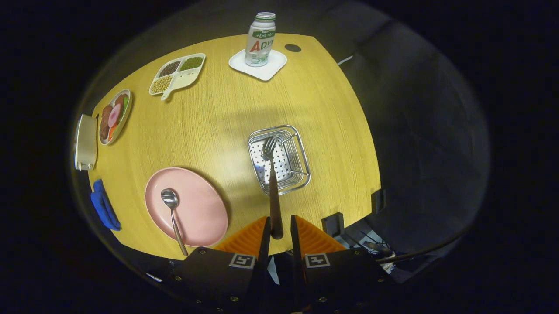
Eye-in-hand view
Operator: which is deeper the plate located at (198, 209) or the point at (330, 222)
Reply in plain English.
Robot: From the camera's viewpoint, the farther of the plate located at (198, 209) and the point at (330, 222) is the point at (330, 222).
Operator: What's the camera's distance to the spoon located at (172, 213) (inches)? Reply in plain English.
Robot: The distance from the camera to the spoon located at (172, 213) is 8.9 in.
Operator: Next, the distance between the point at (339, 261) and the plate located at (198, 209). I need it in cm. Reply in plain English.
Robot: The segment joining the point at (339, 261) and the plate located at (198, 209) has a length of 29.5 cm.
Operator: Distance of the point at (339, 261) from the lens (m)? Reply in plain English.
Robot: Along the camera's viewing axis, the point at (339, 261) is 0.058 m out.
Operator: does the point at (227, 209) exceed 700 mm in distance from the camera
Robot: No
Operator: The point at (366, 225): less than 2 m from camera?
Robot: Yes
